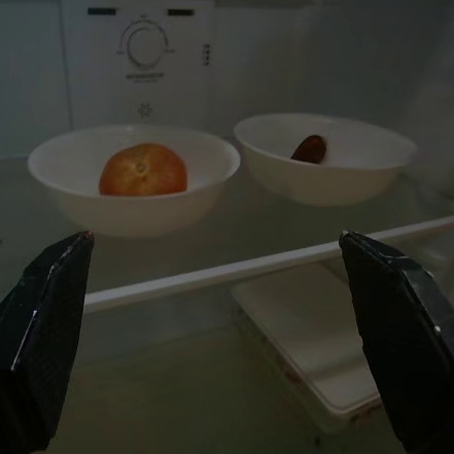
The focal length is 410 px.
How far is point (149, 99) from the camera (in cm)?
47.4
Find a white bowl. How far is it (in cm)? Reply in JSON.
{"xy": [68, 163], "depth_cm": 34.3}
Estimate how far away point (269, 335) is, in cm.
46.6
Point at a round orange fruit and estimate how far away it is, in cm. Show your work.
Location: (143, 170)
Edge pixels: (104, 169), (185, 169)
Apparent size = 185 - 104 = 81 px
Physical size: about 5.9 cm
Distance from the camera = focal length * physical size / apparent size = 410 * 5.9 / 81 = 29.9 cm
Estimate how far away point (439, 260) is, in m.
0.411
